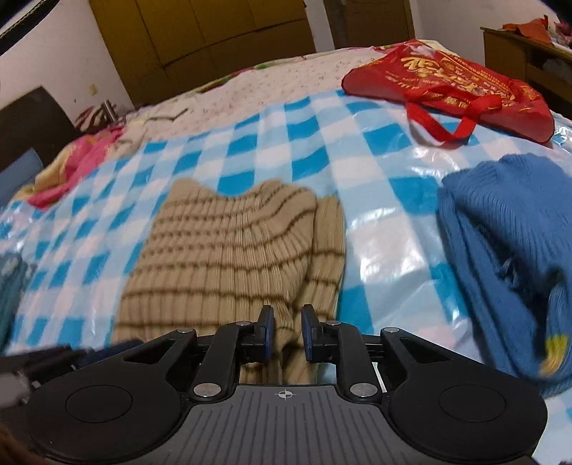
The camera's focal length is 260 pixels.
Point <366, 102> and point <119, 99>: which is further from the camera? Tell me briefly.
The more distant is point <119, 99>.

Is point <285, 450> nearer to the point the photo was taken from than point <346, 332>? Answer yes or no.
yes

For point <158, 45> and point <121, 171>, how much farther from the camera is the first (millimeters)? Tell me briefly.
Something like 1047mm.

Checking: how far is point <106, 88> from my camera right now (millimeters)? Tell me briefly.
1549mm from the camera.

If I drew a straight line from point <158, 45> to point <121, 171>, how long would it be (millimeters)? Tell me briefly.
Looks like 1962mm.

